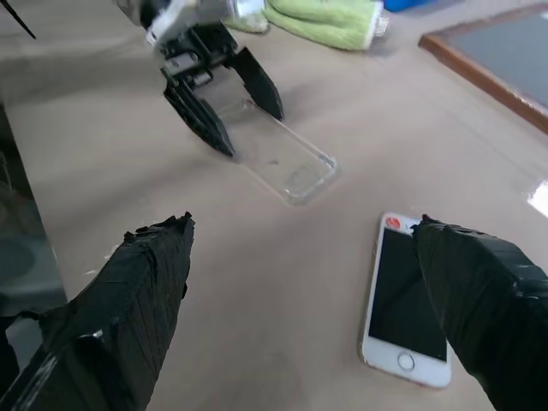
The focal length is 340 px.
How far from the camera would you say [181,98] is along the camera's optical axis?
268 mm

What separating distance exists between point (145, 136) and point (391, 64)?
0.950 feet

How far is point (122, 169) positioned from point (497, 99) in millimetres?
394

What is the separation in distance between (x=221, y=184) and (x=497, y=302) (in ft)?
0.721

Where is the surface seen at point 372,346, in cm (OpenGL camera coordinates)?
(6.1, -8.5, -20.2)

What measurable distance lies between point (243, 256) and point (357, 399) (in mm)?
109

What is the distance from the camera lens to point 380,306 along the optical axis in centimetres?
21.7

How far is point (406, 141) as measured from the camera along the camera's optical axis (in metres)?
0.312

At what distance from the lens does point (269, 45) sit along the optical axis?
39.6 cm

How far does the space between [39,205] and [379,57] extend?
378 millimetres

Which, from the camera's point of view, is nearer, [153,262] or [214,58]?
[153,262]

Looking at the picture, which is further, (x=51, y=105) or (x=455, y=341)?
(x=51, y=105)

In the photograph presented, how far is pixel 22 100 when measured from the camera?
30.2 centimetres

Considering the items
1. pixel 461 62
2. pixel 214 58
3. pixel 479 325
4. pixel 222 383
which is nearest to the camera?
pixel 479 325

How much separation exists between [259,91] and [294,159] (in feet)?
0.264

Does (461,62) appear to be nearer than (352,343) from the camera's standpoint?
No

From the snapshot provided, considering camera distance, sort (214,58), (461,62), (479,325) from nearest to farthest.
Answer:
(479,325), (214,58), (461,62)

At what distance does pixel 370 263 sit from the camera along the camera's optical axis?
9.45 inches

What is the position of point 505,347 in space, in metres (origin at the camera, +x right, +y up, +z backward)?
(0.044, -0.027, -0.063)

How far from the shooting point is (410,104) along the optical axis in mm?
349

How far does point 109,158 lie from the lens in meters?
0.270

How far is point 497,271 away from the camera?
6.7 cm

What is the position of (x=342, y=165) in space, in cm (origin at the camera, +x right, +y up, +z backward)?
(6.1, 3.3, -28.5)
